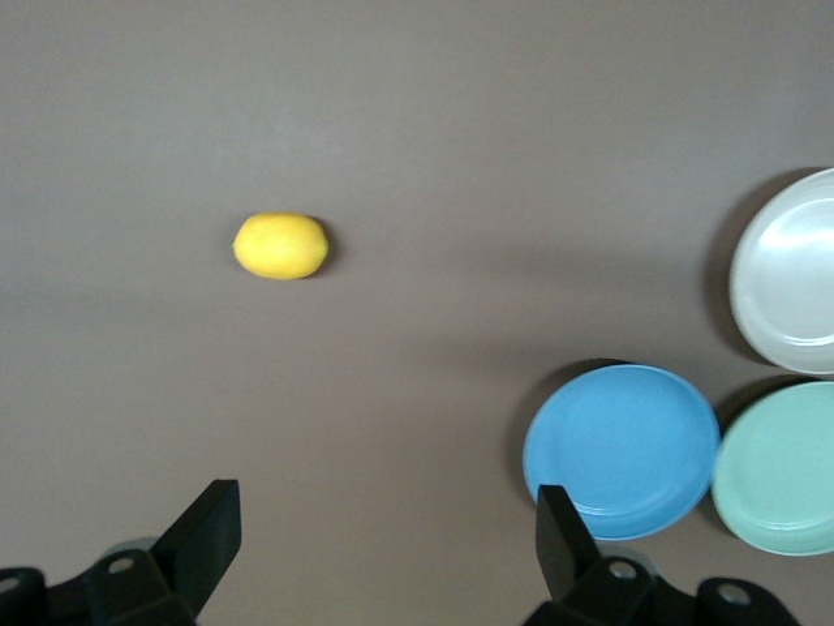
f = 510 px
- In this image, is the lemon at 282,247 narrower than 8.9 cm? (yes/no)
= yes
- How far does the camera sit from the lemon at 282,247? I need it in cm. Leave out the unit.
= 45.2
